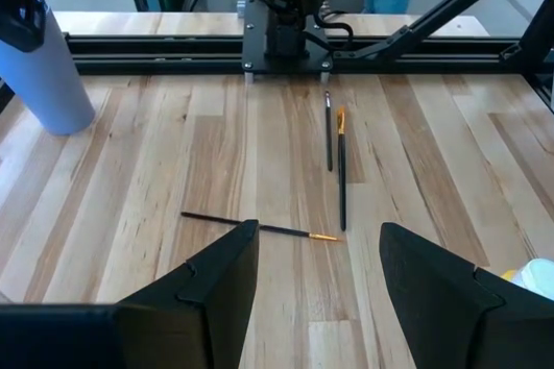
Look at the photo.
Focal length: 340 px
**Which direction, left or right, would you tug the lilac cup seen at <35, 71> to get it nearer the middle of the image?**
Right

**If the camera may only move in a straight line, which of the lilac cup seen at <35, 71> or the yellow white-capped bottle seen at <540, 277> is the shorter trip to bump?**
The yellow white-capped bottle

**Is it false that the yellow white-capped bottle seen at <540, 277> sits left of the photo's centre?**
Yes

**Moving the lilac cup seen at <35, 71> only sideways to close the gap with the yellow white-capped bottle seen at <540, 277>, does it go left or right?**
Right

